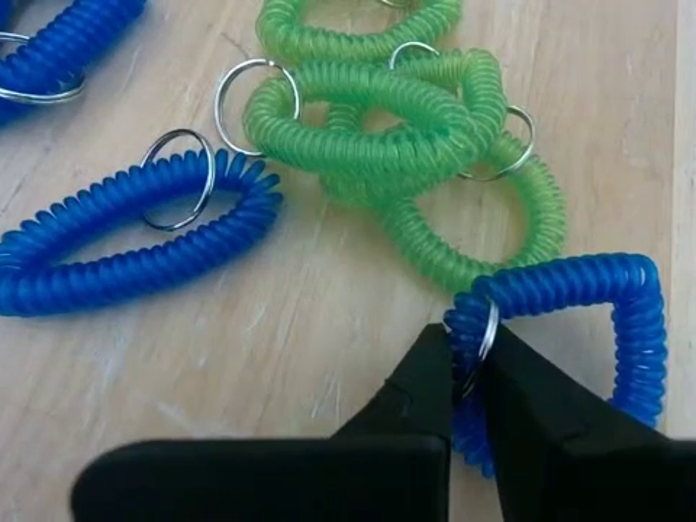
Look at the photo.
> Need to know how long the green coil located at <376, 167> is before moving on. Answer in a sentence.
Measured end to end, the green coil located at <376, 167> is approximately 57 millimeters.
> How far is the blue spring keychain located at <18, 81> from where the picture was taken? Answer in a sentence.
Relative to the camera, the blue spring keychain located at <18, 81> sits at a depth of 110 millimeters.
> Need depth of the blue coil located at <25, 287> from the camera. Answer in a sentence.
The blue coil located at <25, 287> is at a depth of 97 millimeters.
